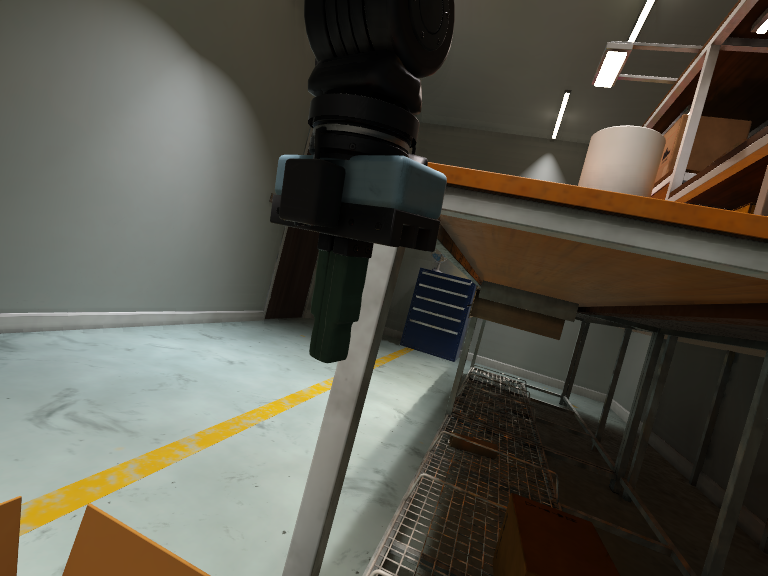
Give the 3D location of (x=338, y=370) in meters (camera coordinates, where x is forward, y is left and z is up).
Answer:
(0.398, 0.047, -0.086)

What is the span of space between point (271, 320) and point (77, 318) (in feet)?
6.379

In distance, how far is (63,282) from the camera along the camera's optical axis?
6.849 ft

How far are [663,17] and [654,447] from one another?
10.054 feet

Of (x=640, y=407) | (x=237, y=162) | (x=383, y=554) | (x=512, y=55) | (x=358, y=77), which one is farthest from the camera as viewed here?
(x=512, y=55)

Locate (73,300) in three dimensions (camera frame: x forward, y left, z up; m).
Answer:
(2.160, 1.751, -0.071)

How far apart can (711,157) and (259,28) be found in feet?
10.006

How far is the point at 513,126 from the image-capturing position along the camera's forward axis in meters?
4.618

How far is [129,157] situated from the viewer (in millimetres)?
2249

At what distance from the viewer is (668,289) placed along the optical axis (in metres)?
0.657

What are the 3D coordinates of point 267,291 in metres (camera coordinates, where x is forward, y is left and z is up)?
(3.894, 1.185, -0.036)

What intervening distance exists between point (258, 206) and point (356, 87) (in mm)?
3457

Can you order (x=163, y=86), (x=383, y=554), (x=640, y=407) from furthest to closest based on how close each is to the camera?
(x=163, y=86) > (x=640, y=407) > (x=383, y=554)

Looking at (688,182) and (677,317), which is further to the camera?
(688,182)

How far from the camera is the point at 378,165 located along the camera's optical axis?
20.6 cm

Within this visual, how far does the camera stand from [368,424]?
1.944 meters

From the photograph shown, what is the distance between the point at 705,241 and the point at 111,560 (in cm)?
58.4

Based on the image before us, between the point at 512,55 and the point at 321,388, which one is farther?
the point at 512,55

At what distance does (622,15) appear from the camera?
2632 millimetres

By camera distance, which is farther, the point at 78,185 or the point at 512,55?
the point at 512,55

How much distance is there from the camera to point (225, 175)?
117.15 inches

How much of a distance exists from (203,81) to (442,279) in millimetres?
3014

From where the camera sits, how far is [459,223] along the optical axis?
0.560 metres
